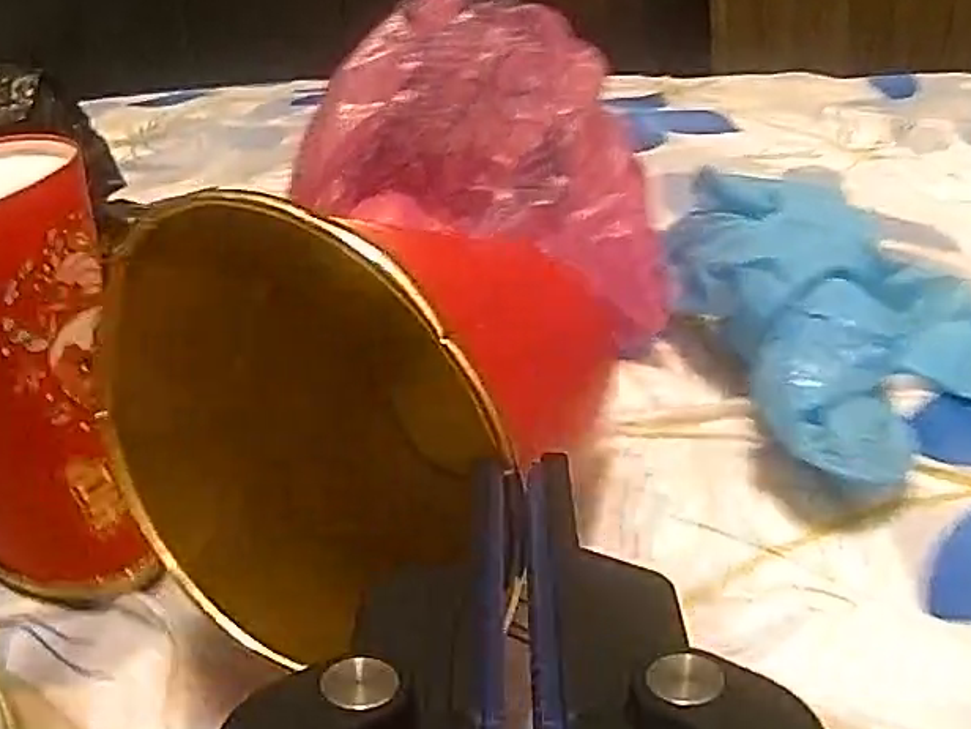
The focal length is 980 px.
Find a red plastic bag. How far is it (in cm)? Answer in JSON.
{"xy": [461, 122], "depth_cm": 24.4}
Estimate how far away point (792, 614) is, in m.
0.169
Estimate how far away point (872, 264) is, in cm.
21.7
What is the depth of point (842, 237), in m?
0.221
